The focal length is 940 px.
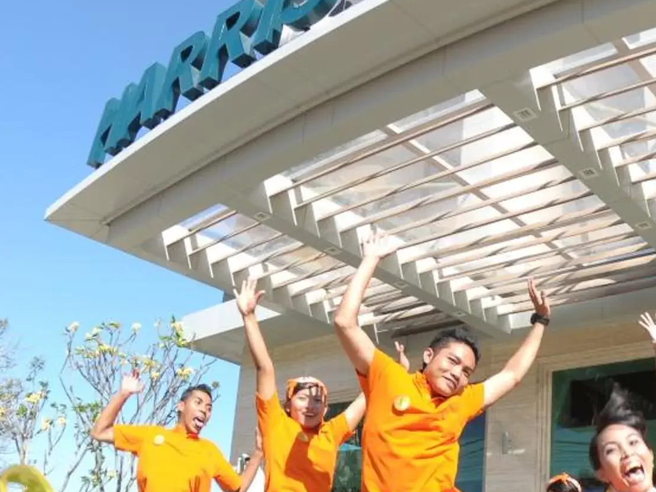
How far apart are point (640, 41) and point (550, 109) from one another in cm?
120

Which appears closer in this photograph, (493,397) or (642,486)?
(642,486)

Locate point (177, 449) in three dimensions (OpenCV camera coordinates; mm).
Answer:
(-936, 1304, 6153)

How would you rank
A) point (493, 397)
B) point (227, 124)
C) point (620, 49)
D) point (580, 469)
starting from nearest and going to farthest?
1. point (493, 397)
2. point (620, 49)
3. point (227, 124)
4. point (580, 469)

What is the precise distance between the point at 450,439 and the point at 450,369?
15.4 inches

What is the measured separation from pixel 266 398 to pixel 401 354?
987 millimetres

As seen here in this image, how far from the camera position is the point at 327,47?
9297mm

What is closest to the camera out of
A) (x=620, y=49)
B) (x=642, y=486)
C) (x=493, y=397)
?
(x=642, y=486)

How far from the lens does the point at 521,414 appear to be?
1391 cm

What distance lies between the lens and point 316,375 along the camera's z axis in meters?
17.3

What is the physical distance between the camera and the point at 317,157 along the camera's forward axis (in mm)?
10754

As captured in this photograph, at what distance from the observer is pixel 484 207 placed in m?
11.1

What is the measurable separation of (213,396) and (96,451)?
6.77 metres

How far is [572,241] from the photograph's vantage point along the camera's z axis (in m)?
11.8

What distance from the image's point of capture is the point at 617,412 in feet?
12.6

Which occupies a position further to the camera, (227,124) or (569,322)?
(569,322)

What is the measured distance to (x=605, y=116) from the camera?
933 centimetres

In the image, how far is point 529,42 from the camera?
8199mm

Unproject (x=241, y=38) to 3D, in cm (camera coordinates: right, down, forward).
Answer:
(-86, -220, 1092)

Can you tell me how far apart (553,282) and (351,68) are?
189 inches

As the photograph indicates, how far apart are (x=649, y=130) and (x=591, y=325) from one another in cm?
496

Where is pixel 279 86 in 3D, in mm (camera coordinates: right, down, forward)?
(-429, -1547, 9910)
